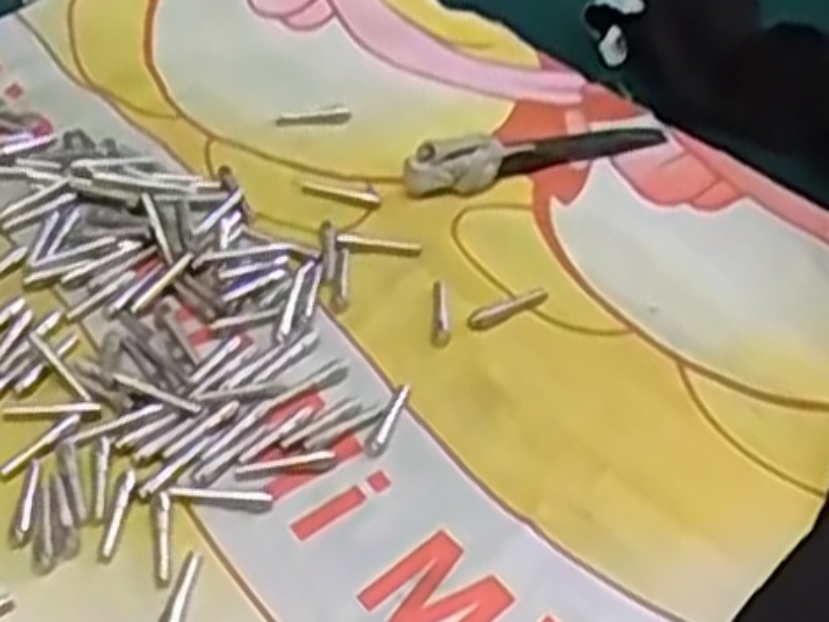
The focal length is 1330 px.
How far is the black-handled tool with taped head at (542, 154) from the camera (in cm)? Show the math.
Opposite edges: (403, 175), (667, 139)
Physical size ≈ 9.8 cm
Size in pixels = sqrt((667 - 403)^2 + (175 - 139)^2) = 266 px
Distance = focal length * physical size / size in pixels = 1330 * 9.8 / 266 = 49.0 cm
